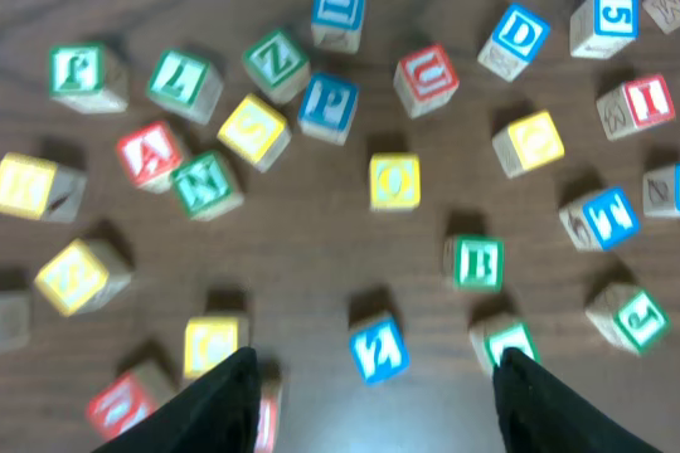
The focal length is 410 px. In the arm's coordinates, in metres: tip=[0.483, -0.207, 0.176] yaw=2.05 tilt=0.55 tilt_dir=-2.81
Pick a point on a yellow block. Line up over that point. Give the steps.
Yellow block: pixel (25, 174)
Spot straight below the gripper: (348, 301)
Offset right in the image ~ -0.187 m
Offset up in the image ~ 0.074 m
Image right, in the arm's axes = (cos(yaw), sin(yaw)) = (cos(2.05), sin(2.05)) = (-0.461, 0.887)
Image up, in the arm's axes = (-sin(yaw), cos(yaw)) = (-0.887, -0.461)
Move = offset right * image right + offset up * image up = -0.187 * (-0.461, 0.887) + 0.074 * (-0.887, -0.461) = (0.021, -0.200) m
Goal = tip + move = (0.483, -0.207) + (0.021, -0.200) = (0.504, -0.407) m
Length of the move = sqrt(0.021**2 + (-0.200)**2) = 0.201 m
Already lined up (within 0.02 m)? 0.201 >= 0.02, so no
